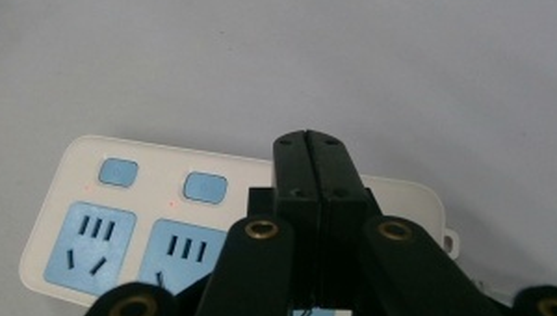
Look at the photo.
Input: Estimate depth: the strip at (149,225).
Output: It's 0.164 m away.
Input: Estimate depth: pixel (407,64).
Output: It's 0.198 m away.
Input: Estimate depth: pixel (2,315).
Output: It's 0.196 m away.
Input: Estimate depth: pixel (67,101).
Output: It's 0.232 m away.
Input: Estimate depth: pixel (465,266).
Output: It's 0.165 m away.
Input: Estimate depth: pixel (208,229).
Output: It's 0.159 m away.
